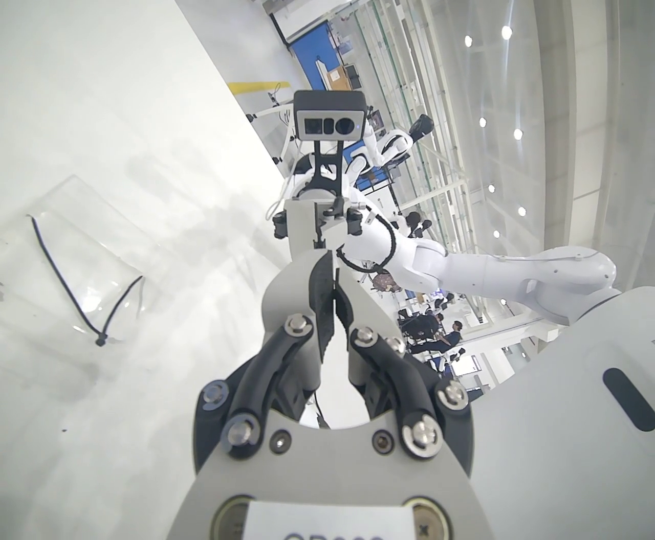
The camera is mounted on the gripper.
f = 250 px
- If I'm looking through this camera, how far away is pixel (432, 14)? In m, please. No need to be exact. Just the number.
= 3.8
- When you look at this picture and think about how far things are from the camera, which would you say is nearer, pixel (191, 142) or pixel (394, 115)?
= pixel (191, 142)
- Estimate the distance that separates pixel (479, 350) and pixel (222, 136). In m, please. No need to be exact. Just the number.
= 5.8
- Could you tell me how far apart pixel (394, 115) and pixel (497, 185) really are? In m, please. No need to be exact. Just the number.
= 2.7
